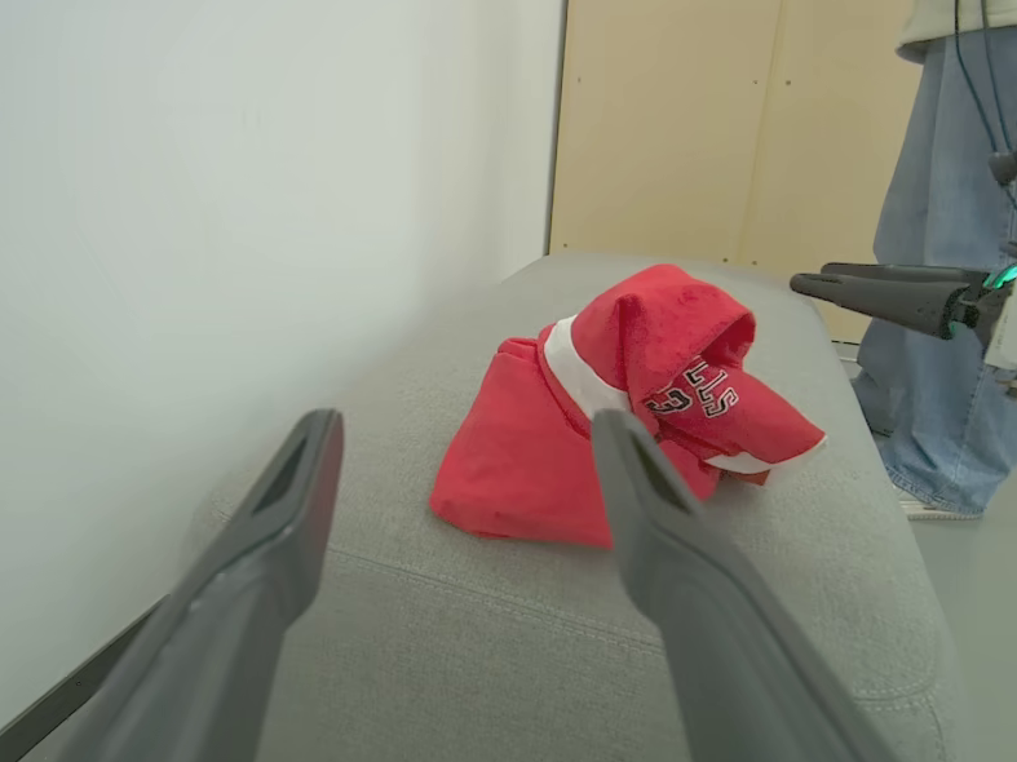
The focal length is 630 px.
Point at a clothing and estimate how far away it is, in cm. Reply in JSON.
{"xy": [508, 473], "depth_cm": 42.6}
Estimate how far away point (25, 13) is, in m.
0.54
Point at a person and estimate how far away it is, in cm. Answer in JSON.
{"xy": [998, 87], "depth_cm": 85.2}
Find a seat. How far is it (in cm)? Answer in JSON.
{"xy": [560, 654], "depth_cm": 39.5}
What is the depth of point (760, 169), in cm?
184.4
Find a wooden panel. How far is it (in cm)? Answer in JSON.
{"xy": [686, 61], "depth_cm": 180.4}
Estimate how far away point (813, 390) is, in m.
0.69
